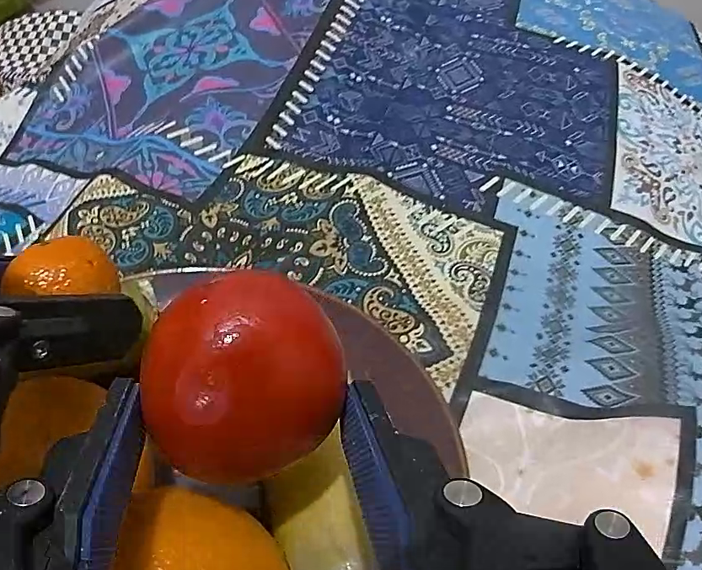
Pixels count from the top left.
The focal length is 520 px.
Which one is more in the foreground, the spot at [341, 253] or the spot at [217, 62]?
the spot at [341, 253]
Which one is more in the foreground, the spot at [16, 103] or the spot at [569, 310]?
the spot at [569, 310]
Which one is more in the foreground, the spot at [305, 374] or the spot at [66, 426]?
the spot at [305, 374]
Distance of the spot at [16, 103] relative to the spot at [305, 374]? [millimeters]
379 millimetres
